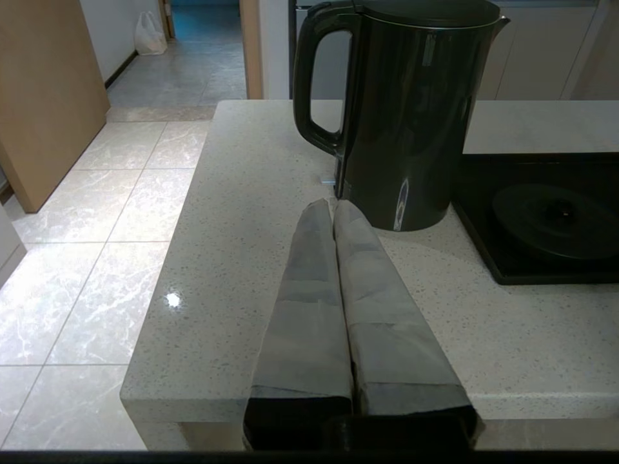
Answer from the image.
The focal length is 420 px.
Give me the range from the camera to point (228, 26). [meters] About 4.949 m from the camera.
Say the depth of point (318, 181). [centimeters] 57.0 cm, roughly.
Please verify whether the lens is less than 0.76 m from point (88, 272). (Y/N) N
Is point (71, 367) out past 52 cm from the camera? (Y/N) Y
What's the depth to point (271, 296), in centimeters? Close to 40.4 cm.
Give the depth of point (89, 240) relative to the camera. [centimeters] That's 180.0 cm.
